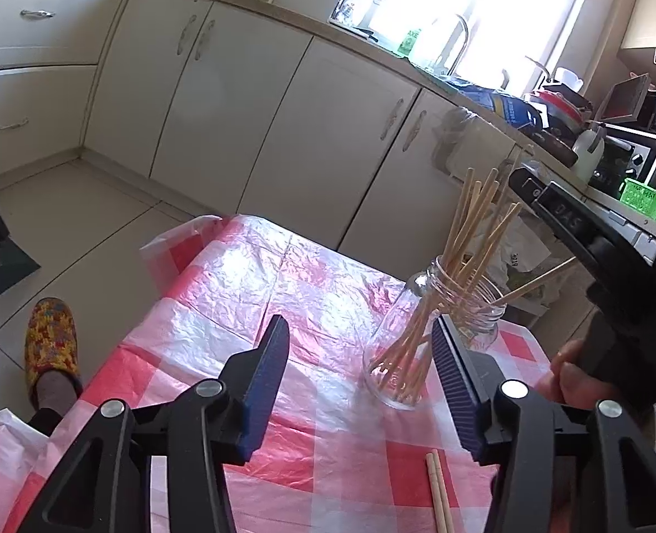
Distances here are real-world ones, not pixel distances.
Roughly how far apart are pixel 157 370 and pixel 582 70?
2046 millimetres

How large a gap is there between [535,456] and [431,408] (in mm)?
250

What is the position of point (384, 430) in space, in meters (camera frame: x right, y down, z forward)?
(0.040, 0.126, 0.239)

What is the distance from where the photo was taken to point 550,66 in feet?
4.14

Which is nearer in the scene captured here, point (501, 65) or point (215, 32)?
point (215, 32)

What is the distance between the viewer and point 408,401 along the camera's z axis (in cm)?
26.2

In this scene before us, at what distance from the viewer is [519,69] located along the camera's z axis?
1330 millimetres

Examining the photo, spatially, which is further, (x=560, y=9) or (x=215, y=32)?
(x=560, y=9)

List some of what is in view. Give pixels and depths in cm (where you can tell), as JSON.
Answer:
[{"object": "clear glass jar", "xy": [403, 347]}, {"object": "counter", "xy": [309, 28], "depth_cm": 85.2}]

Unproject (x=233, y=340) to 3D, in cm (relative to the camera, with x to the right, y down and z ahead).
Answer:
(-7.2, 5.7, 25.1)

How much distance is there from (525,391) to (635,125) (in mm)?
1628

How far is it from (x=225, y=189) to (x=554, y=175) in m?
1.17

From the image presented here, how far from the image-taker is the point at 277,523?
5.70 inches

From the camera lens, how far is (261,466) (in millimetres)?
173

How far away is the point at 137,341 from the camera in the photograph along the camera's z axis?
202 mm

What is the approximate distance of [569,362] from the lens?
13.8cm

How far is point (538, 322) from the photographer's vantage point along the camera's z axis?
41.13 inches

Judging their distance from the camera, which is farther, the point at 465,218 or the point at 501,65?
the point at 501,65
